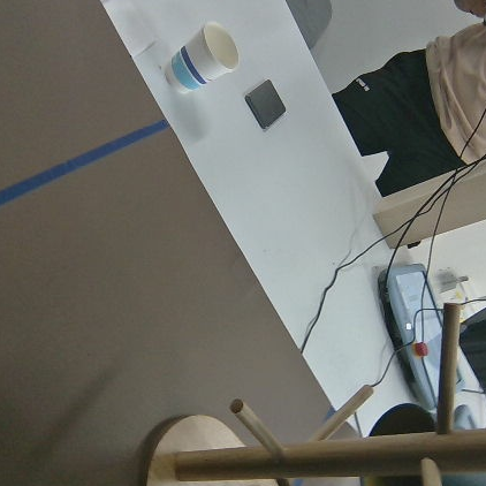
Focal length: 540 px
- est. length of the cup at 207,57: 10.7 cm
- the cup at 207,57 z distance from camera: 75.0 cm
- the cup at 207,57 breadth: 6.3 cm
